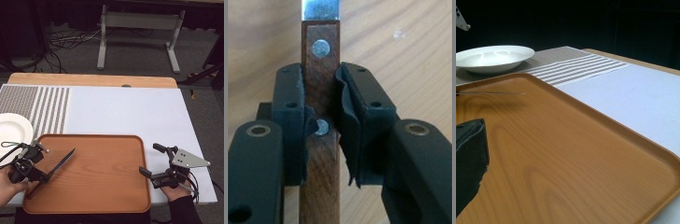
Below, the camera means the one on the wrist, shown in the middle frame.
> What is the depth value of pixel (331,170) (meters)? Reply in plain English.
Roughly 0.099 metres.
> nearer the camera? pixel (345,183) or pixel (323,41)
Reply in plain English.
Pixel (323,41) sits closer.
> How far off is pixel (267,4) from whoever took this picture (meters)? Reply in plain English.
I'd say 0.111 metres.
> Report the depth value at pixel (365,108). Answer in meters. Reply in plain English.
About 0.080 metres.
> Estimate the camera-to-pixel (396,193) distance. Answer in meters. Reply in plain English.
Looks like 0.079 metres.
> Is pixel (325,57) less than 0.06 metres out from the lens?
Nope
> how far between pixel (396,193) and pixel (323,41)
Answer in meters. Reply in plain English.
Approximately 0.053 metres.
